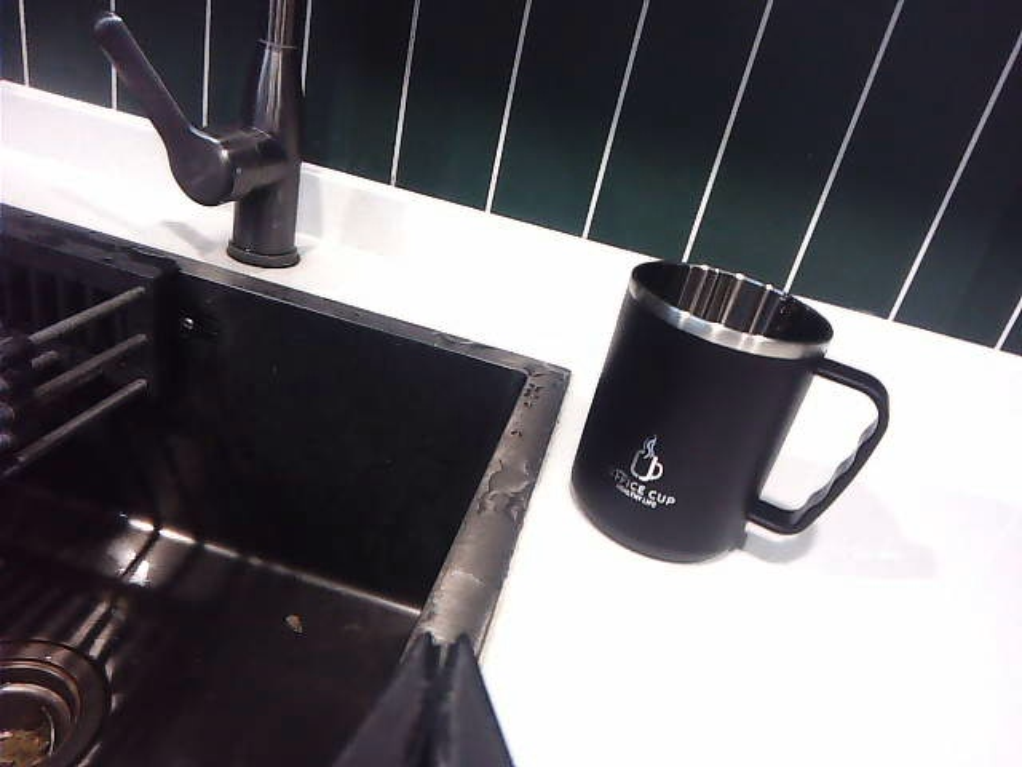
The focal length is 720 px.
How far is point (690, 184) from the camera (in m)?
0.519
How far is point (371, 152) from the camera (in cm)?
55.2
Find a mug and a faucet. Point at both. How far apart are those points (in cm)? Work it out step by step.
Mug: pixel (714, 358), depth ≈ 26.9 cm
Faucet: pixel (246, 166), depth ≈ 44.1 cm
Gap in the image plane ≈ 26.6 cm
Depth gap = 44.1 - 26.9 = 17.2 cm
Total distance = √(gap in the image plane² + depth gap²) = √(26.6² + 17.2²) = 31.7 cm
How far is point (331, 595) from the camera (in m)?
0.514
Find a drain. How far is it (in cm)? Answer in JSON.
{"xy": [51, 687], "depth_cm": 41.1}
